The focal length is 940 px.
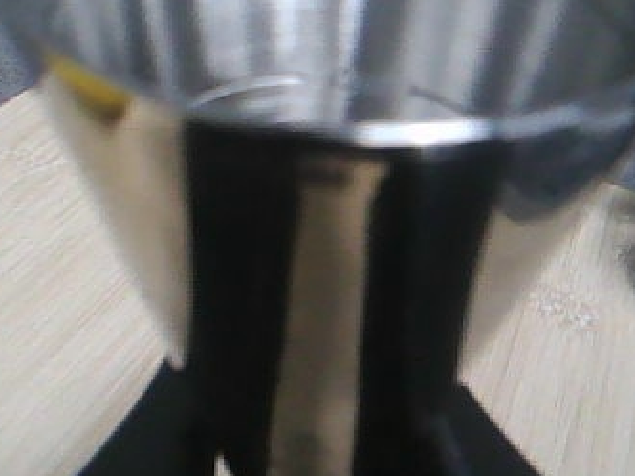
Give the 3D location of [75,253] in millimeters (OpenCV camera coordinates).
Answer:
(-66, 4, 259)

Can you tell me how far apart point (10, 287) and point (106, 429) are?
0.051 m

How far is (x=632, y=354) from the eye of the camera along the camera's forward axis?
0.276m

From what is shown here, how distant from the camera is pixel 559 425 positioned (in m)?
0.247

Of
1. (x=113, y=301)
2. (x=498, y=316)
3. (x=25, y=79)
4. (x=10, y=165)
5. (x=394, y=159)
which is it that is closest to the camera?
(x=394, y=159)

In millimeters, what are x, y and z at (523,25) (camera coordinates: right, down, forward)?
(18, -19, 82)

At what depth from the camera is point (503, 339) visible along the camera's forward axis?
0.880ft

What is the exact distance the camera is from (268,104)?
8.6 cm

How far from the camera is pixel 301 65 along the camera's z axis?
0.284 ft

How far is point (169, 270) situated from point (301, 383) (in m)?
0.013

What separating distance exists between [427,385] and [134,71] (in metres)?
0.034

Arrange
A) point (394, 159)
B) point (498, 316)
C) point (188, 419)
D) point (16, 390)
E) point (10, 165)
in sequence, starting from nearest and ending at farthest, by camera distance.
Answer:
point (394, 159) < point (498, 316) < point (188, 419) < point (16, 390) < point (10, 165)

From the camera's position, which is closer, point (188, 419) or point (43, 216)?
point (188, 419)

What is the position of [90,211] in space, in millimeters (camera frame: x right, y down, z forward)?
(-66, -8, 274)

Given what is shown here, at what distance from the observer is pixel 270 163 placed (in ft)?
0.160

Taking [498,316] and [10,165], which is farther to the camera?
[10,165]

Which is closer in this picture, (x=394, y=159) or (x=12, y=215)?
(x=394, y=159)

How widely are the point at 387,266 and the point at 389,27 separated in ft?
0.125

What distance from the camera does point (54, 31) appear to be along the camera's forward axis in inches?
2.63

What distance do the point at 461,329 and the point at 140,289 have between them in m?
0.024

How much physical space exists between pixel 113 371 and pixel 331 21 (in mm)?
160

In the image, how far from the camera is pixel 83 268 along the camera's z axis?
10.04 inches

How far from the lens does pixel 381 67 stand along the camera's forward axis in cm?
8.8
